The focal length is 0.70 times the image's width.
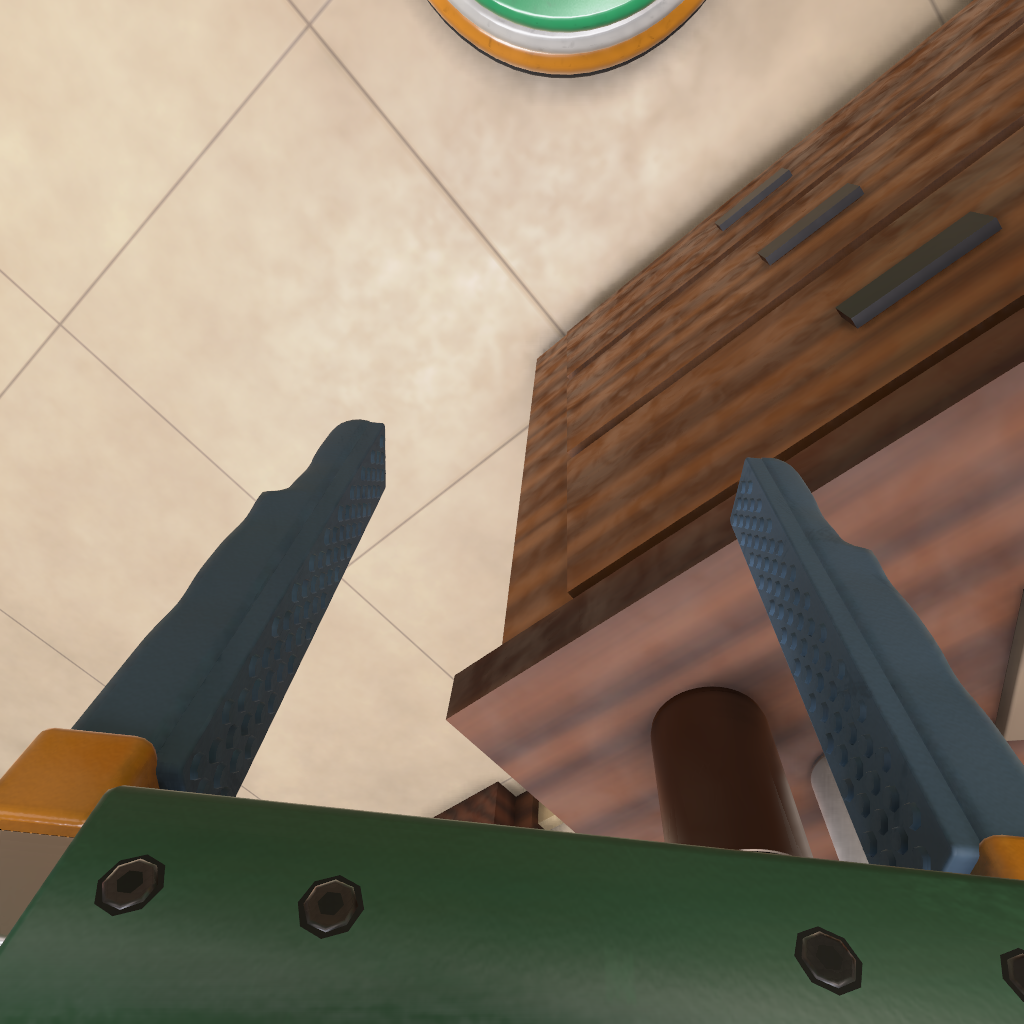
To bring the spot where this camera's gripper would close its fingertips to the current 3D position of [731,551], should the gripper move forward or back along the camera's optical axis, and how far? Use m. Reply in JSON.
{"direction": "forward", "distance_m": 0.202}

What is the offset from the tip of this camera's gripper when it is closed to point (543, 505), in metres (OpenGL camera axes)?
(0.017, -0.003, -0.475)

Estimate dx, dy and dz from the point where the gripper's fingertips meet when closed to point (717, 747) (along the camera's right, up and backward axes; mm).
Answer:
(94, -130, -205)

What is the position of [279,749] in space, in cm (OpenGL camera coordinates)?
(-50.5, -51.6, -157.5)

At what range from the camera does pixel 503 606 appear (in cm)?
135.4

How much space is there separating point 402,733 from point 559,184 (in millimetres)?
1099

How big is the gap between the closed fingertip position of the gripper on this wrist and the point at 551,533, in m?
0.419

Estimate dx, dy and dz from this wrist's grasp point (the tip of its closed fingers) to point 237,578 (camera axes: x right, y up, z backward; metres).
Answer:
(-0.051, -0.019, 0.062)

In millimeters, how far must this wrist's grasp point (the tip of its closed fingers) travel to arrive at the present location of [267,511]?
69

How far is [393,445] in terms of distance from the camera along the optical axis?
1211mm

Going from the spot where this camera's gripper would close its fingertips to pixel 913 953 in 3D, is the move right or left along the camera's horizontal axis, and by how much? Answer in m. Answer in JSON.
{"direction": "right", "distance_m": 0.019}

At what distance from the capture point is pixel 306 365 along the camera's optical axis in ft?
3.788

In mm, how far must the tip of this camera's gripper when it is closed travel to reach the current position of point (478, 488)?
1074

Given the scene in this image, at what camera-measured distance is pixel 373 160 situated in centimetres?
100.6

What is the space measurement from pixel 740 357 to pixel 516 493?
722 millimetres

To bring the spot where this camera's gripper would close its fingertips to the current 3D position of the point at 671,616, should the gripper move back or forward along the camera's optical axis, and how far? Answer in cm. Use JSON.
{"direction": "forward", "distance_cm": 22.4}

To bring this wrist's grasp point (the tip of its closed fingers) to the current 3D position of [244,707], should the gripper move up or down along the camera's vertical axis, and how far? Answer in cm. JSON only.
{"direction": "down", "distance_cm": 3.4}

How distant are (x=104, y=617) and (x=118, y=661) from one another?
0.111 m

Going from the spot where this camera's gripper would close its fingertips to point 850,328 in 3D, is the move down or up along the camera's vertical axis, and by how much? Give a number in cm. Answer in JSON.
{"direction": "up", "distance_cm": 10.6}

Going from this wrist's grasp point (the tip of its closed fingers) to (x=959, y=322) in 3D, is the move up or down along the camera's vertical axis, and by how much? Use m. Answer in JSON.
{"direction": "up", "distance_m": 0.090}
